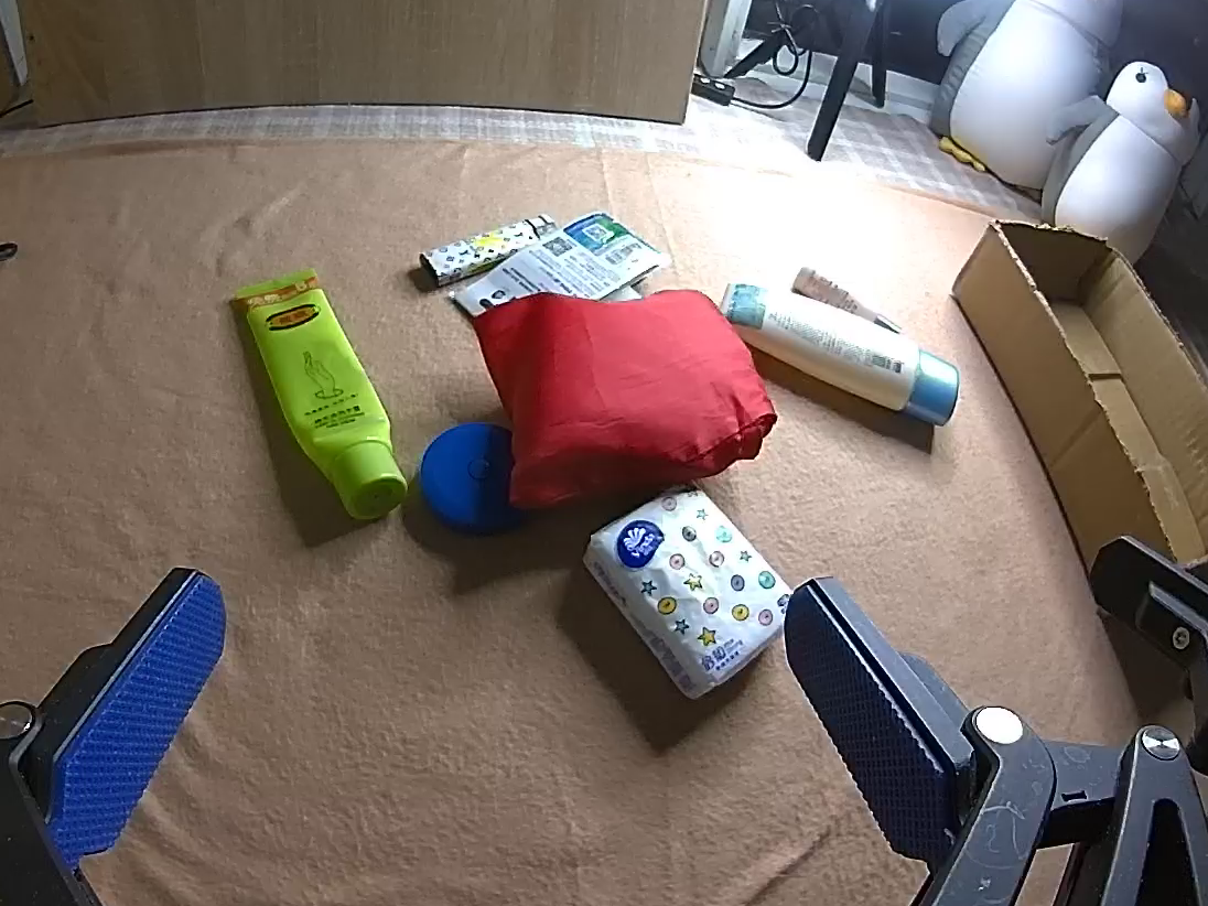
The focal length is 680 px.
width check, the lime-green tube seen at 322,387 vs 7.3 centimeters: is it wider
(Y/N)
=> N
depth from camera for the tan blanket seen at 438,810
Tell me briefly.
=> Roughly 20.5 centimeters.
